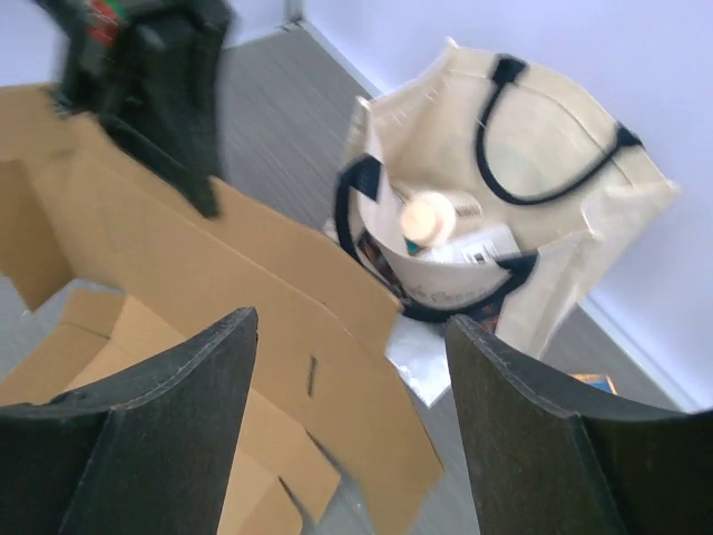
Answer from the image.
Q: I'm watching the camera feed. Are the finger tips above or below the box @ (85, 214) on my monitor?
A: below
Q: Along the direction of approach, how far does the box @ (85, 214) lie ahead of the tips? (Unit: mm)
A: about 204 mm
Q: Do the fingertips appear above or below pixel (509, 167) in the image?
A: below
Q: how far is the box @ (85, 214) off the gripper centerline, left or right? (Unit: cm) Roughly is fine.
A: 25 cm left
